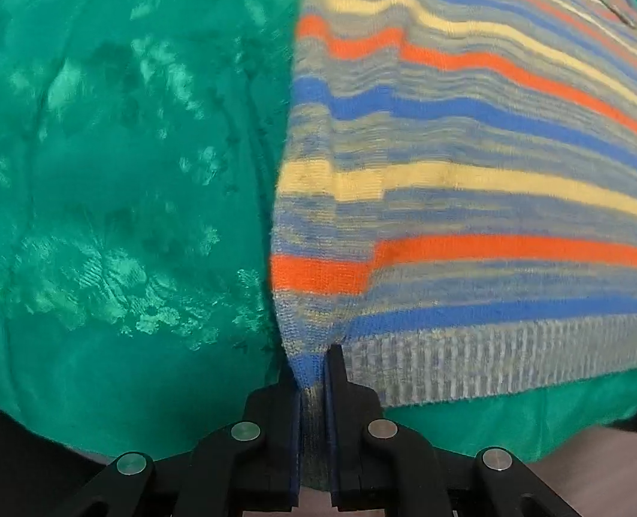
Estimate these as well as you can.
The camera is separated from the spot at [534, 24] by 14 cm.
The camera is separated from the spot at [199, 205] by 11 cm.
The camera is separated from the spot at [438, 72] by 12 cm.
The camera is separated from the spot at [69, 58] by 11 cm.
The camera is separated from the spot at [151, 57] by 11 cm.
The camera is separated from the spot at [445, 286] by 11 cm.
